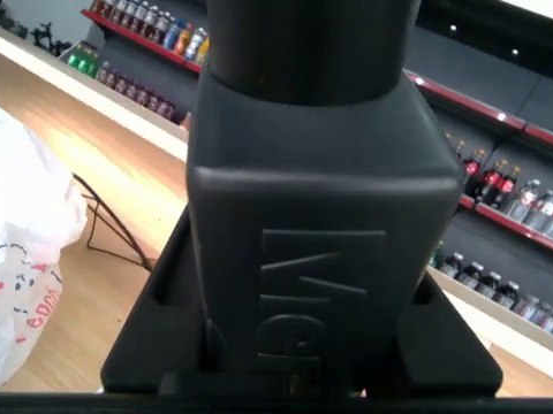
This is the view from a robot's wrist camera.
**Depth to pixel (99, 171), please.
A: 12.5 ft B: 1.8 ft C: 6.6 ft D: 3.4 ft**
B

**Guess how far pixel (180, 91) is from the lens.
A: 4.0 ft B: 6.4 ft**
B

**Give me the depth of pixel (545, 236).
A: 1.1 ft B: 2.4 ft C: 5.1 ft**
C

